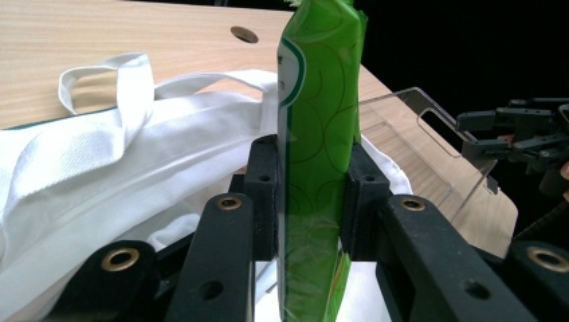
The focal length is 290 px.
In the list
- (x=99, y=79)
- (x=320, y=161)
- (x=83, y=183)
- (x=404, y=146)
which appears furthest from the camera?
(x=404, y=146)

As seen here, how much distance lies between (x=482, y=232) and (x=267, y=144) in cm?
43.6

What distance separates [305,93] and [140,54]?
235mm

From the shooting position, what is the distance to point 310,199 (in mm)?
90

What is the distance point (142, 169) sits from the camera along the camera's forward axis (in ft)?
0.595

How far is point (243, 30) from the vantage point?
498 mm

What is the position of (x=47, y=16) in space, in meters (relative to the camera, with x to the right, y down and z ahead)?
(-0.262, -0.160, 0.321)

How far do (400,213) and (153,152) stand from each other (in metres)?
0.160

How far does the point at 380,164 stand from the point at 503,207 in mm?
395

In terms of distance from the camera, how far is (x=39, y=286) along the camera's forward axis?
13.6 cm

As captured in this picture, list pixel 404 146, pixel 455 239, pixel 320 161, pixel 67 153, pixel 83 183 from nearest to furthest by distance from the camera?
pixel 455 239
pixel 320 161
pixel 67 153
pixel 83 183
pixel 404 146

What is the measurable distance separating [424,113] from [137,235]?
1.472ft

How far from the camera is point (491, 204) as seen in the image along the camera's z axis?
0.479 metres

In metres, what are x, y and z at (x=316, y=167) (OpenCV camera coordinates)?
(0.009, 0.002, 0.087)

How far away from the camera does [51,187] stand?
12.1cm

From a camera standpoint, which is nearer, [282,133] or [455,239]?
[455,239]

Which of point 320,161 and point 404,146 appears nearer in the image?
point 320,161

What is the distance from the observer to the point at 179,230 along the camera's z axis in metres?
0.205

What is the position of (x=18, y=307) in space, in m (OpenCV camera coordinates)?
(-0.118, 0.065, 0.129)

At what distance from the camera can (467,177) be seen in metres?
0.458

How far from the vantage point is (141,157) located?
0.587 feet

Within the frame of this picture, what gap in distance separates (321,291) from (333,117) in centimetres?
6.2

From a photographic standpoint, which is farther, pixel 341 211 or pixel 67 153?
pixel 67 153
